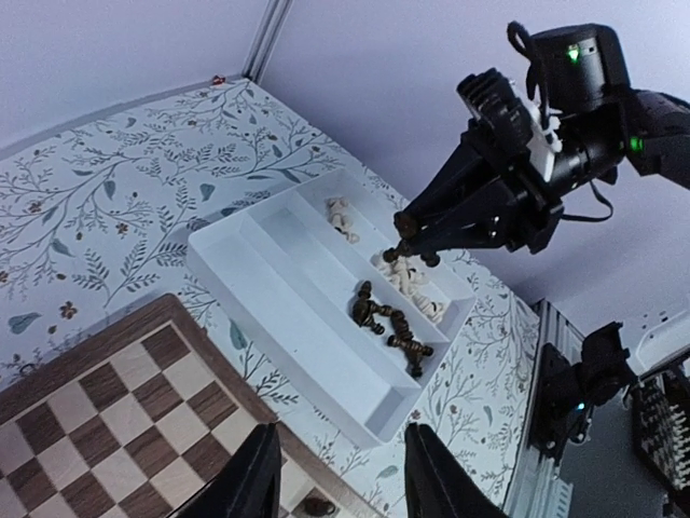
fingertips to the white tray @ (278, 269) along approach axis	28.1 cm.
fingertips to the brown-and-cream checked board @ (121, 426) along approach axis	7.5 cm.
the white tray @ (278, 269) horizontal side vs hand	Left.
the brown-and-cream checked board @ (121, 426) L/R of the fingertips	Left.
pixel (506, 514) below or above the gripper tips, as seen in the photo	Below.
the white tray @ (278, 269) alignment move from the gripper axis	6.9 cm left, 9.4 cm down.
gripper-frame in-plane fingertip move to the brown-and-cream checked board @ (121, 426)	15.9 cm left, 11.6 cm down.
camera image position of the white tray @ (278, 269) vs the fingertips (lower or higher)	Higher.
